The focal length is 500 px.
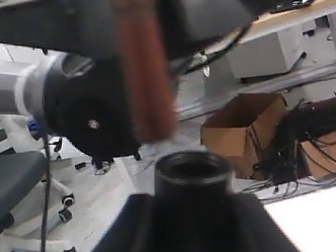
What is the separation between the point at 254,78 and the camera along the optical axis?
3187 mm

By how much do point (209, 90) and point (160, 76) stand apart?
3.198m

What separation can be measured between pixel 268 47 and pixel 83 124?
2.836 metres

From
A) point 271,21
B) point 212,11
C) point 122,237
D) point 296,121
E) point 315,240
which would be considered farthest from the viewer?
point 296,121

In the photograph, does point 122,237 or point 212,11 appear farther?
point 212,11

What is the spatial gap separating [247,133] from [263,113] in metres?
0.148

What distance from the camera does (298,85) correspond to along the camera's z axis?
284.2 centimetres

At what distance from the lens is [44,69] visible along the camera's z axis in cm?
28.6

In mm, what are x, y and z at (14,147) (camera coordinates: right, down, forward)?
(-730, 98, 2430)

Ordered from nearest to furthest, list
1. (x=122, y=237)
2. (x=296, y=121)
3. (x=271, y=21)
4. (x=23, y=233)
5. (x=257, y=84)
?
(x=122, y=237) → (x=271, y=21) → (x=296, y=121) → (x=23, y=233) → (x=257, y=84)

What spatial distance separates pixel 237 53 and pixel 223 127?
1001 millimetres

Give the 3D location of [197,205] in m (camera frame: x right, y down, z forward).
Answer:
(0.006, 0.017, 0.104)

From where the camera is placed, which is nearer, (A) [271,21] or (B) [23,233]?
(A) [271,21]

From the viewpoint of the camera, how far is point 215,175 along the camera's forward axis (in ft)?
0.349

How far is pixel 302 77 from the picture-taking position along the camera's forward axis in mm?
2884

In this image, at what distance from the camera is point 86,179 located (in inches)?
110.57

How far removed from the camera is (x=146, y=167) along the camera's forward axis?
2669mm

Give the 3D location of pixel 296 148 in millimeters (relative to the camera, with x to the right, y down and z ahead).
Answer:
(519, 90, 1977)

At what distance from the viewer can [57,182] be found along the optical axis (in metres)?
2.756

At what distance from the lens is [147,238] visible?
0.315 ft

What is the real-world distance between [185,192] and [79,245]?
2220 mm

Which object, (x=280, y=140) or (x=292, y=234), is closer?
(x=292, y=234)

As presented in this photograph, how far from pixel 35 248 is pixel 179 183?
223.9 cm
